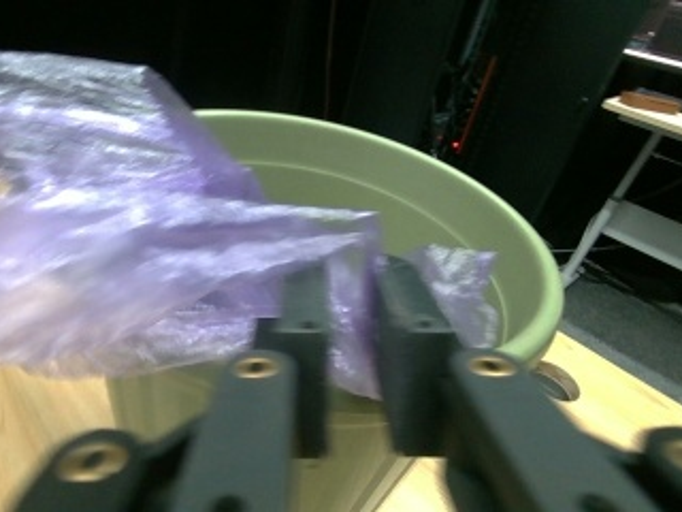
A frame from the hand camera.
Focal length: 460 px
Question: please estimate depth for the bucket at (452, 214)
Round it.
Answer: 0.28 m

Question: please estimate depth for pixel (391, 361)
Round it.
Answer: 0.08 m

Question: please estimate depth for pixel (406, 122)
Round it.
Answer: 1.64 m

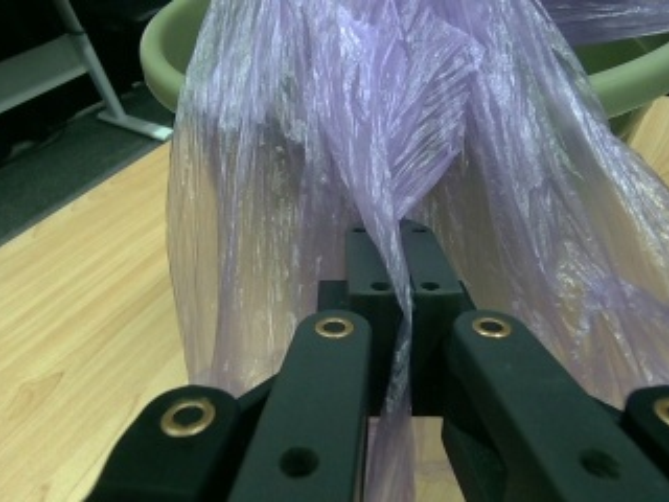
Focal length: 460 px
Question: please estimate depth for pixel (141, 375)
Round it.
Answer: 0.30 m

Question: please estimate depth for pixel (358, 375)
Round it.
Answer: 0.06 m

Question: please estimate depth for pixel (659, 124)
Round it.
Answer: 0.43 m

